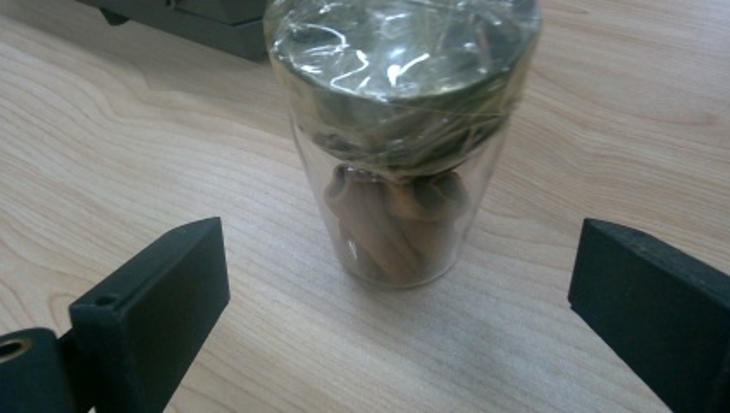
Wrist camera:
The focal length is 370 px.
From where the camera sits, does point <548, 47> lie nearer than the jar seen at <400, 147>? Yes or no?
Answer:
No.
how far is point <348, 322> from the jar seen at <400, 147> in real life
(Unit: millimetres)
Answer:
About 93 millimetres.
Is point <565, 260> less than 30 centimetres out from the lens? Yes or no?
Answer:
Yes.
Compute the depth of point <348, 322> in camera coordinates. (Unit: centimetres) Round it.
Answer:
About 14 centimetres.
